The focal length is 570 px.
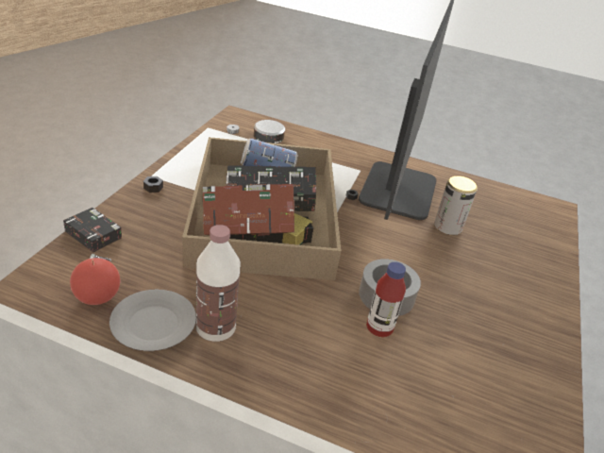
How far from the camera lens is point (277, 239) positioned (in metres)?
1.177

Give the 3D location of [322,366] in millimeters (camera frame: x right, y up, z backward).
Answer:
(34, -234, -949)

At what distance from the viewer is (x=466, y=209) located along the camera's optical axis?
49.51 inches

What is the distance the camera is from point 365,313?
41.83 inches

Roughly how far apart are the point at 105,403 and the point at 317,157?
2.688ft

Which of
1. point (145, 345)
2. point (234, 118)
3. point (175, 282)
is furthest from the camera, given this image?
point (234, 118)

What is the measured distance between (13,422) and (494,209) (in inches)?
44.17

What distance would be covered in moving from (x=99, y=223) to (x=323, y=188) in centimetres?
53.1

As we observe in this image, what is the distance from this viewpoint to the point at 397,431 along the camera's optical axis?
0.866 m

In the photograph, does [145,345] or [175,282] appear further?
[175,282]

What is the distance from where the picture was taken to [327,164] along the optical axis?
4.500 ft

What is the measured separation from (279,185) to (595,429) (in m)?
1.625

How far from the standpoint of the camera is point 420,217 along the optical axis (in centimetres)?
132.9

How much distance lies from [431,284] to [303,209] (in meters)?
0.307

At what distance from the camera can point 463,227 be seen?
1.331 m

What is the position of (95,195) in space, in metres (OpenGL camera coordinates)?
(-1.013, 0.151, -2.786)

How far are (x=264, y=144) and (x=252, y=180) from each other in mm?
170

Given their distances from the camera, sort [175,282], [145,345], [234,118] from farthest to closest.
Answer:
[234,118], [175,282], [145,345]

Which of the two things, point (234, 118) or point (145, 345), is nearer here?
point (145, 345)

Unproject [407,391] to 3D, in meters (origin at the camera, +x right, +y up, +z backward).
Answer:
(0.172, -0.269, -0.930)

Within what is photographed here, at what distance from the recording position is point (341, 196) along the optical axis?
1.376m

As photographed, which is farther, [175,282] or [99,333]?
[175,282]

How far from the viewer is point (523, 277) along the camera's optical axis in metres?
1.207
